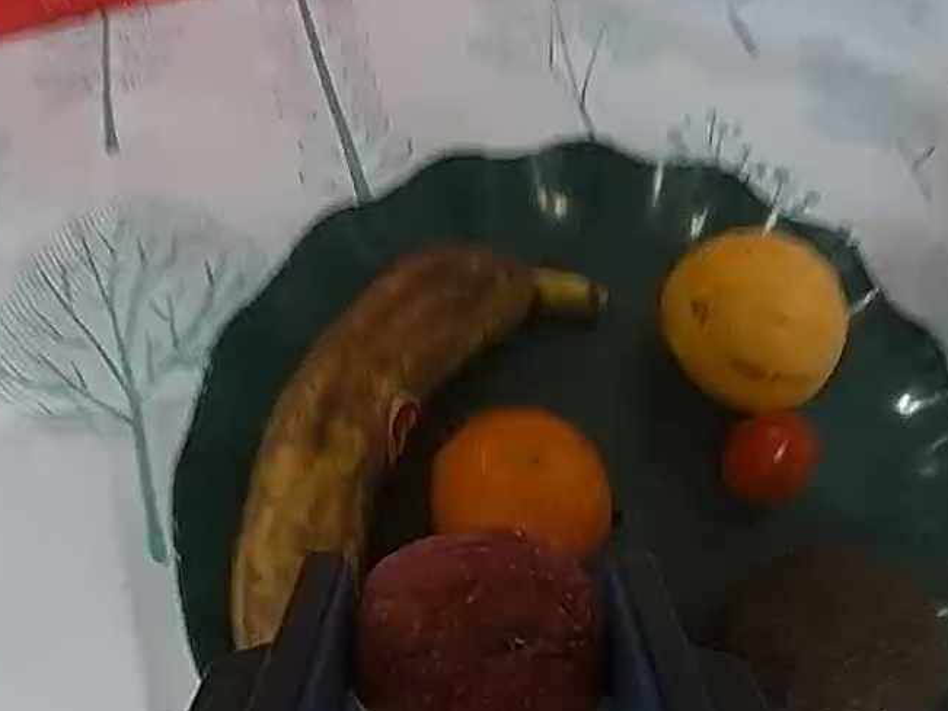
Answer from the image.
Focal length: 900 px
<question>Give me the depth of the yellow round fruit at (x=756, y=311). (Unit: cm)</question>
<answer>23.6 centimeters.</answer>
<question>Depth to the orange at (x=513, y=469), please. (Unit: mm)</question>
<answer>Roughly 218 millimeters.</answer>
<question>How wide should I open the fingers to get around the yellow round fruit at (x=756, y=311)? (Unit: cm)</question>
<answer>Roughly 5.4 centimeters.</answer>
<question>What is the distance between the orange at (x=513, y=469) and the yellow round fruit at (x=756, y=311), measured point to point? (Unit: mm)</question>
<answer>Looks like 81 millimeters.</answer>
